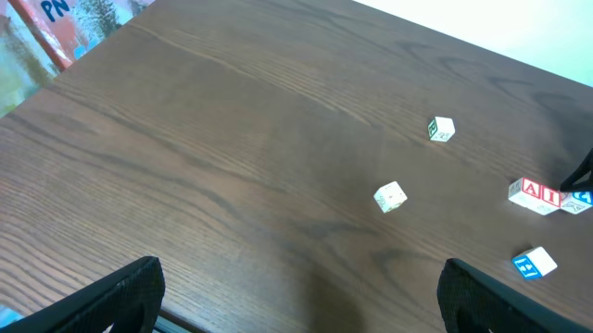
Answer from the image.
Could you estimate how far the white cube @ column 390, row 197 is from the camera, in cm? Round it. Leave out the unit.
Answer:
43
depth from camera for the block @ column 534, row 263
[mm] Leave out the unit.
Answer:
396
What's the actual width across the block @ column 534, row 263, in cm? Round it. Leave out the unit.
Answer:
4
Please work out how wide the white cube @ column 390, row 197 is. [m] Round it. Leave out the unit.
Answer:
0.04
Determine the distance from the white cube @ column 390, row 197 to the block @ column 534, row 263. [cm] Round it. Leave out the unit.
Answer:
20
